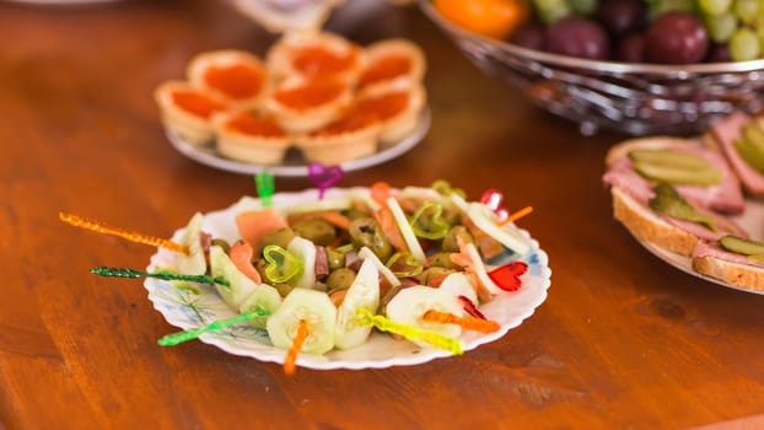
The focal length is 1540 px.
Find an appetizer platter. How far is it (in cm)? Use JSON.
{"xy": [345, 274], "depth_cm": 88.7}
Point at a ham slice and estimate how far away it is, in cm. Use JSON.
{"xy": [690, 193], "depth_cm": 101.4}
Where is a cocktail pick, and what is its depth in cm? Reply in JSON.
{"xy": [156, 275], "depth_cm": 87.1}
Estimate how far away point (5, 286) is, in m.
0.965
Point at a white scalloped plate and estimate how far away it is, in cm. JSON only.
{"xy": [354, 358], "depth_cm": 83.5}
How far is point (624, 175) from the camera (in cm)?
101.0
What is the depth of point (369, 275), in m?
0.858
